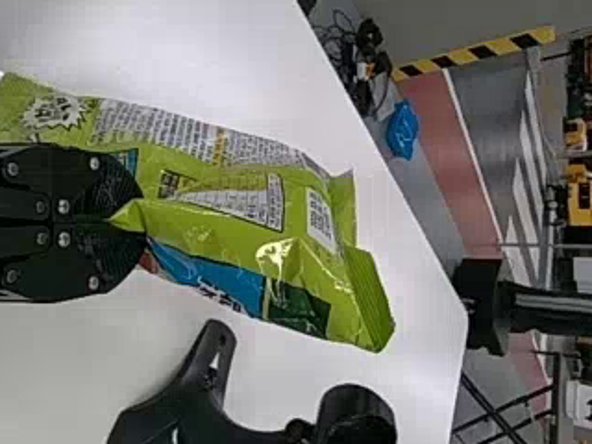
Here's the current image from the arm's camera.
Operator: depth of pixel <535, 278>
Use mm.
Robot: 6418 mm or so.
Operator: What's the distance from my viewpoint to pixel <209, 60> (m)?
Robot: 0.395 m or so.
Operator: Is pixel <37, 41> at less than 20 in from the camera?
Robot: yep
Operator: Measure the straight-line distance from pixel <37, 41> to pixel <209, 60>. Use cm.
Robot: Best guess: 16.4 cm.
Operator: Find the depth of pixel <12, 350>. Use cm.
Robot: About 25.7 cm.
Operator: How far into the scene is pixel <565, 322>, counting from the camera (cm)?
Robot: Roughly 289.5 cm.
